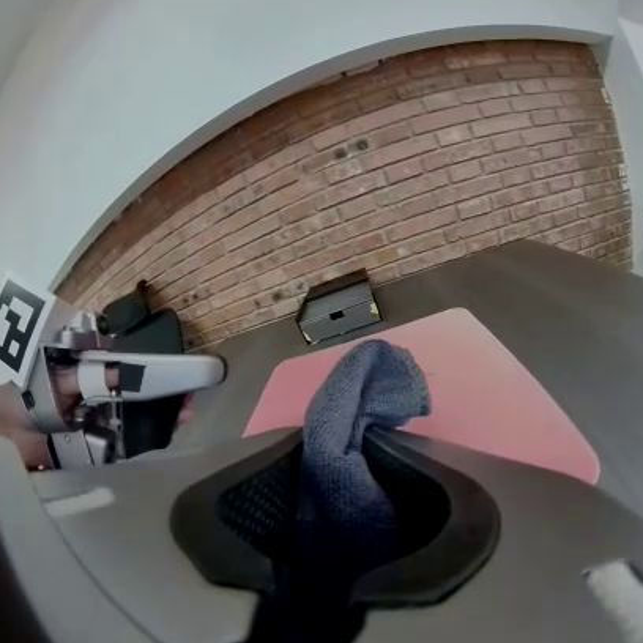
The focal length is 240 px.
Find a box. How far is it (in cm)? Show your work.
Position in the image: (342, 306)
Endpoints: (296, 320), (372, 294)
Size in the image = sqrt((372 - 296)^2 + (320 - 294)^2) = 80 px
Real size ≈ 20.2 cm
Distance = focal length * real size / size in the image = 240 * 20.2 / 80 = 60.6 cm
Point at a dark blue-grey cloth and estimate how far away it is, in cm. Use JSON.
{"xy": [377, 397], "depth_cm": 10.3}
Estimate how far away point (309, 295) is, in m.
0.72
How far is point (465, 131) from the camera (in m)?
0.58
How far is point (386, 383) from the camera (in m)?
0.11
